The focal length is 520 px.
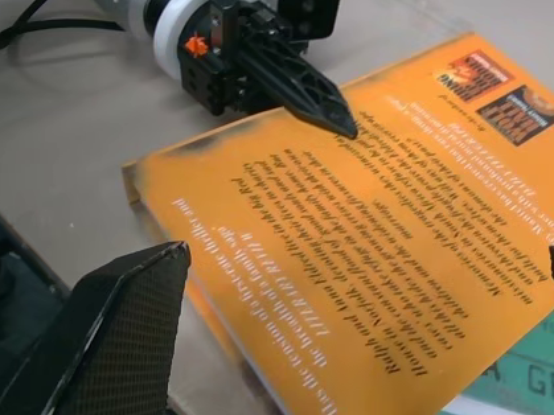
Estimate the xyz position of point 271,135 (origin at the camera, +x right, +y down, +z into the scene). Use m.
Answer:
(-0.003, -0.037, 0.263)

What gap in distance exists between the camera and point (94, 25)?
37.5cm

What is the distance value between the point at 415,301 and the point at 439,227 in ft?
0.142

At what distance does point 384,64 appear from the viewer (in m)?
0.408

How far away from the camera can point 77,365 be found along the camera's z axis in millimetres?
63

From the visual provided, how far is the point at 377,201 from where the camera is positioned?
24.4 cm

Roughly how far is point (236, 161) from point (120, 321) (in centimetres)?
18.1

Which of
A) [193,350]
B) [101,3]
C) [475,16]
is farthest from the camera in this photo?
[475,16]

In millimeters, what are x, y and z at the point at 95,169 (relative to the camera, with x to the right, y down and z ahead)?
(-105, -22, 306)

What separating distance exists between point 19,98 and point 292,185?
19.8cm

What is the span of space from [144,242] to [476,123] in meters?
0.195

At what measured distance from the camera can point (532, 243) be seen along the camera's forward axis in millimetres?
238

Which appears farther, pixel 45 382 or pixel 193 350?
pixel 193 350

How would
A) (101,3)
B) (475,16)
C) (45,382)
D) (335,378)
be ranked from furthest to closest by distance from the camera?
(475,16)
(101,3)
(335,378)
(45,382)

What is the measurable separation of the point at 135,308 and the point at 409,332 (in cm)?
15.1

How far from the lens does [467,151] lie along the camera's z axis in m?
0.271

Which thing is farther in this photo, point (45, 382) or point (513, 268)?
point (513, 268)

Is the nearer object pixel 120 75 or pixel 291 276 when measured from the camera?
pixel 291 276

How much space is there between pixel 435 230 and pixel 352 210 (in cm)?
4.0

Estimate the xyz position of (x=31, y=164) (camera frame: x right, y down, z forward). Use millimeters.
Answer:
(-140, -25, 302)

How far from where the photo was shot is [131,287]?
0.256 ft

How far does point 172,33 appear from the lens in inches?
11.31

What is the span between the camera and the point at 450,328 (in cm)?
20.8
